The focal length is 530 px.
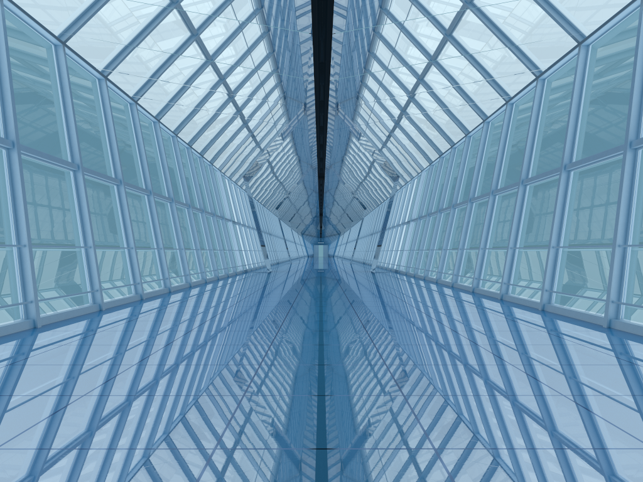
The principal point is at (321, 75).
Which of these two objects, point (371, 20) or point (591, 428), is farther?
point (371, 20)

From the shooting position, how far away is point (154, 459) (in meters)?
2.33

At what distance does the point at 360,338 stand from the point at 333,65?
387cm

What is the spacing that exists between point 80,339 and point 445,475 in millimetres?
4655

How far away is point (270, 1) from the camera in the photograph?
6.23 meters

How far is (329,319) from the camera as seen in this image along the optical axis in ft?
23.4

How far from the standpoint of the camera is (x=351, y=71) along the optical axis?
8556 mm

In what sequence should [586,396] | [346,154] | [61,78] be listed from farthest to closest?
[346,154] → [61,78] → [586,396]

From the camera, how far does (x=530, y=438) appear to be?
8.47 feet

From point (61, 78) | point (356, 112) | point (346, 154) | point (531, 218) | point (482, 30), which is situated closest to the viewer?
point (482, 30)

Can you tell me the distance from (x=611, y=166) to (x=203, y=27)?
3350 centimetres

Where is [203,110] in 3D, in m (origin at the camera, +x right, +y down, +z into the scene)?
(-2.84, 0.84, 12.78)

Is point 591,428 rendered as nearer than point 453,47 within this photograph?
Yes

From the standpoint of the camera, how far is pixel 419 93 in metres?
10.8

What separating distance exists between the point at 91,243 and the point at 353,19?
5701mm

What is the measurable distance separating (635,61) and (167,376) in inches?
277

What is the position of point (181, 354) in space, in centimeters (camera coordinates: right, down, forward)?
(-124, 246, 468)

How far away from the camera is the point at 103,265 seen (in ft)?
86.2

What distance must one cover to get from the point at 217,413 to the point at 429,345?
2818 mm

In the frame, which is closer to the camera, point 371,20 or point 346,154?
point 371,20

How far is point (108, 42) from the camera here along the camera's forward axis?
29.7 feet

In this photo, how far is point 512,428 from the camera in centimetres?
272

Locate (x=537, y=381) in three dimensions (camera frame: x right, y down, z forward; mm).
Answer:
(1509, 2139, 3708)
